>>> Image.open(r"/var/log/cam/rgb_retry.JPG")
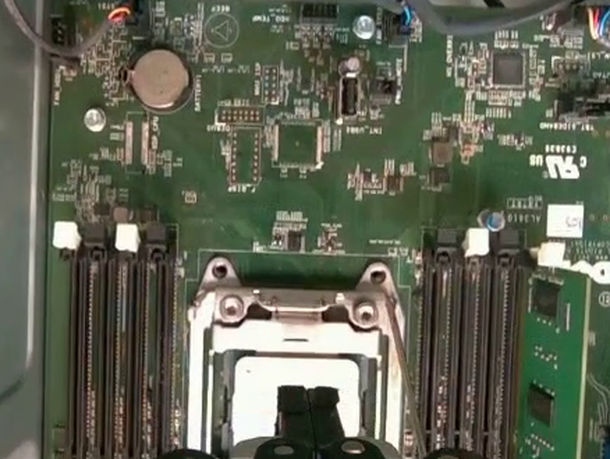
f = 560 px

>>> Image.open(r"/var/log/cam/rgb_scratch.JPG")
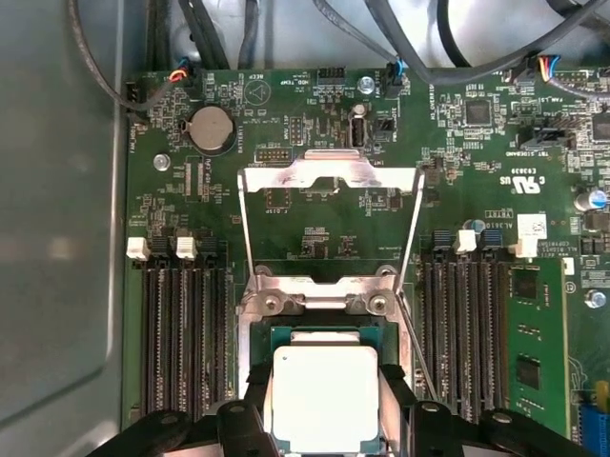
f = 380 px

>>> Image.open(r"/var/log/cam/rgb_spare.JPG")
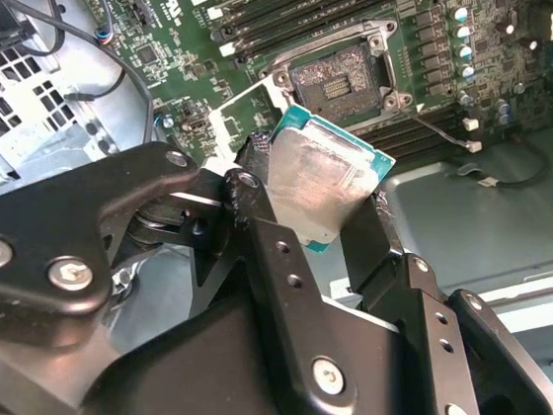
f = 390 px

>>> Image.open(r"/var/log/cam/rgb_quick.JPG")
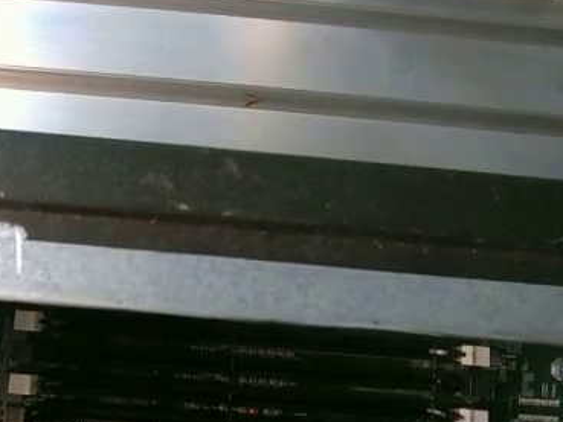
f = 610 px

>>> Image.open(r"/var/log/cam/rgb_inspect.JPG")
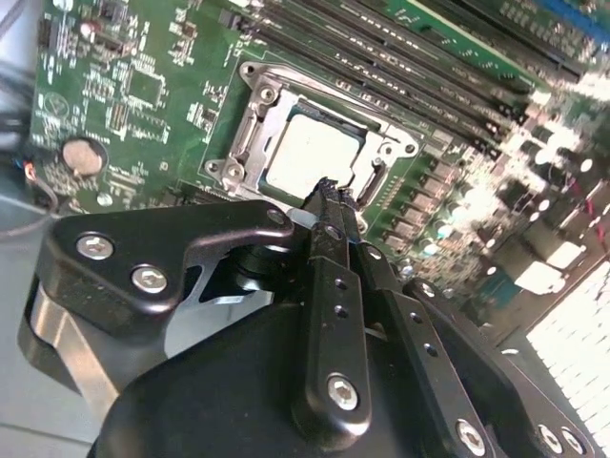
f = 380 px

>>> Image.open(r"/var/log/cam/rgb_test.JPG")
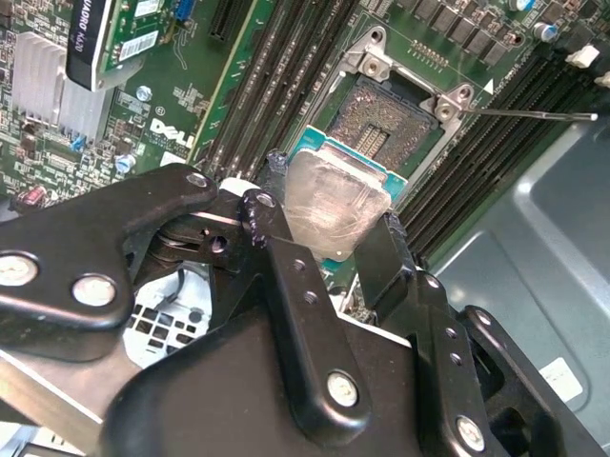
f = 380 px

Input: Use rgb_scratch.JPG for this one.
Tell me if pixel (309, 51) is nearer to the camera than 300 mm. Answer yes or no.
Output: Yes
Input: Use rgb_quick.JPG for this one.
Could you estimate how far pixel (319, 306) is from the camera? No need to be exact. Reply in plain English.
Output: The camera sees pixel (319, 306) at a depth of 67 mm.
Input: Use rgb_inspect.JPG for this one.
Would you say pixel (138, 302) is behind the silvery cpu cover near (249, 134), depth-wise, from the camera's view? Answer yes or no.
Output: No
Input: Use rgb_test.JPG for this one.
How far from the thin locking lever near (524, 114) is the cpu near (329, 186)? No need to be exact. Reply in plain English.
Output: The segment joining the cpu near (329, 186) and the thin locking lever near (524, 114) has a length of 92 mm.
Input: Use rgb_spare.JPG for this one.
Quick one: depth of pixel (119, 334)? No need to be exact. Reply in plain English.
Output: The z-distance from the camera to pixel (119, 334) is 315 mm.
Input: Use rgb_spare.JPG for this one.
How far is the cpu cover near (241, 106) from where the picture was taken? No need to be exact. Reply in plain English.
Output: The cpu cover near (241, 106) has a depth from the camera of 306 mm.
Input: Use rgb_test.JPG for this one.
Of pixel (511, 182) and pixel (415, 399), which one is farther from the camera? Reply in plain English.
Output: Comparing how far pixel (415, 399) and pixel (511, 182) are from the camera, the farther is pixel (511, 182).
